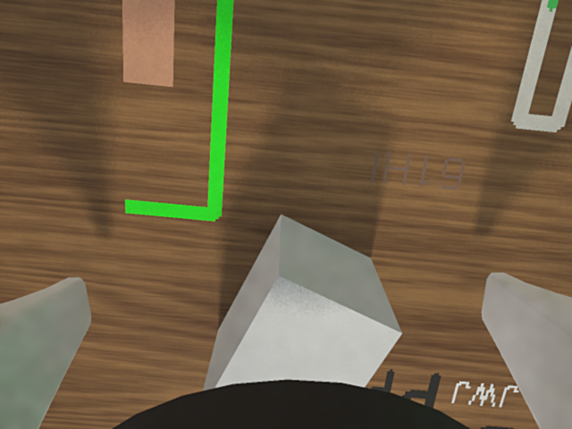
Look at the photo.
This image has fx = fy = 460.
Operator: I'd like the distance from the camera to the surface at 565,215. Report lengths in cm. Answer in a sentence.
Robot: In this image, the depth of the surface at 565,215 is roughly 11.9 centimetres.
Operator: Identify whichever of the surface at 189,367 and the surface at 143,23 lies farther from the camera. Answer in a sentence.
Robot: When the surface at 189,367 and the surface at 143,23 are compared by camera distance, the farther is the surface at 189,367.
Operator: Is the surface at 47,238 at a shallower depth than the block at 305,315? Answer yes or no.
Robot: No.
Operator: Work out how far the surface at 414,307 is from the camera's viewpoint. Report lengths in cm. Answer in a sentence.
Robot: From the viewpoint of this photo, the surface at 414,307 is 12.8 centimetres away.
Operator: Tell me how far into the scene the surface at 222,95 sits, measured from the camera. Report lengths in cm. Answer in a sentence.
Robot: Looking through the camera, the surface at 222,95 is about 11.0 centimetres away.
